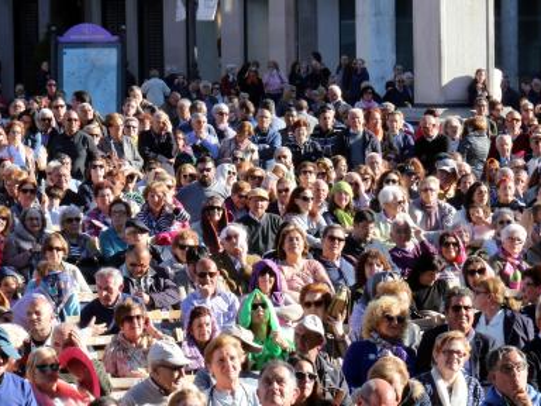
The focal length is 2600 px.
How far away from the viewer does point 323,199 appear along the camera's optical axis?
66.4 ft

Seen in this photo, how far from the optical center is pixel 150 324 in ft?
48.1

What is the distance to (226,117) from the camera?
26446 millimetres

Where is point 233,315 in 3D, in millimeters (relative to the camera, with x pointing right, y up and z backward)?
(-226, -679, -15794)

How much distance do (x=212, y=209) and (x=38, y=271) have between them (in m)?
2.63

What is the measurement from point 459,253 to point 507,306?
239 centimetres

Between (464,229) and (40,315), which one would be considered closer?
(40,315)

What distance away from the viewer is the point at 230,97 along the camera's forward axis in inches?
1433

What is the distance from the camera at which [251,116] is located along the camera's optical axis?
28224 millimetres

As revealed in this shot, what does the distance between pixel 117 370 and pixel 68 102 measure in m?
17.1

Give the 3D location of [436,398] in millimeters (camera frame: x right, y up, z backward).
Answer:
(828, -976, -13005)

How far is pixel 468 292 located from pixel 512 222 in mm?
4430

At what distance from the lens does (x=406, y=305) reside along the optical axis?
14530 mm

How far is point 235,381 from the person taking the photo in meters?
12.8

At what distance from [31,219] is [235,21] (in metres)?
30.4

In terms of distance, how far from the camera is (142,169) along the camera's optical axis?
24.8 meters

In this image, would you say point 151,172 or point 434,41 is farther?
point 434,41

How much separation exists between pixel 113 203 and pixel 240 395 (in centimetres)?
664

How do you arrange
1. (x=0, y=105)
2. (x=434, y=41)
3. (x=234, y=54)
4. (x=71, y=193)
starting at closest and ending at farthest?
(x=71, y=193) < (x=434, y=41) < (x=0, y=105) < (x=234, y=54)

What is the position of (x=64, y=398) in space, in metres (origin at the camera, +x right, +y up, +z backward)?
(-1.02, -0.96, -12.84)

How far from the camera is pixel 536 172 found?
73.2 ft

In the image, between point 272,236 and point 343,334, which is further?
point 272,236

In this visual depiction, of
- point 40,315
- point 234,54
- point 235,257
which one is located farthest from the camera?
point 234,54
